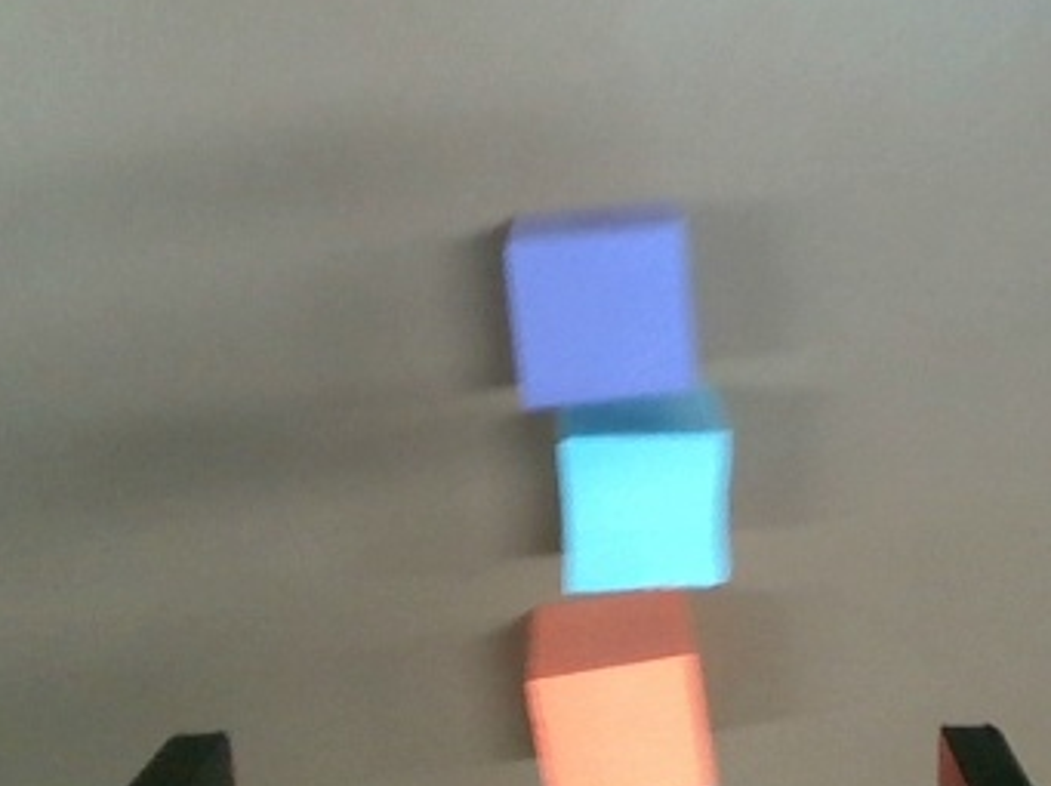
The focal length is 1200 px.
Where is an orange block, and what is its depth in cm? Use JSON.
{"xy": [614, 685], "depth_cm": 45.0}
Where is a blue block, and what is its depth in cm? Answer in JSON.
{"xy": [642, 463], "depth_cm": 42.8}
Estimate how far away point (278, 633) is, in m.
0.49
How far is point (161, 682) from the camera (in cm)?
49.5
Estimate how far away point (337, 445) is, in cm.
47.4
